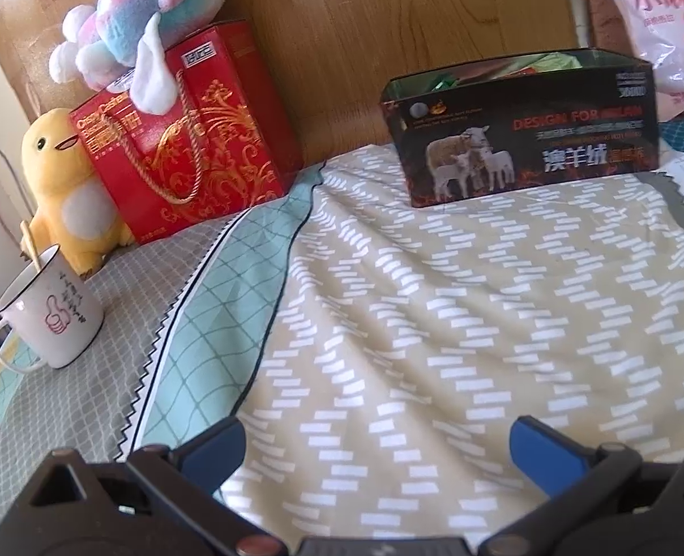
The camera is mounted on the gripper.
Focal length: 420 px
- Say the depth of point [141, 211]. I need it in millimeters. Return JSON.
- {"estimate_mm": 462}
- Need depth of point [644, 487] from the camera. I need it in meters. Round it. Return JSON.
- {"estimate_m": 0.06}
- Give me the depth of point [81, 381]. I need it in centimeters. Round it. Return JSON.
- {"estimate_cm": 29}
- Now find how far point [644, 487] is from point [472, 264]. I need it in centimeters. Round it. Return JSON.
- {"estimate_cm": 18}
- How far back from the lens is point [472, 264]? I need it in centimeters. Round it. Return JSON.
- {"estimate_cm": 24}
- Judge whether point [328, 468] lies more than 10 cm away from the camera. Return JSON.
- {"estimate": true}
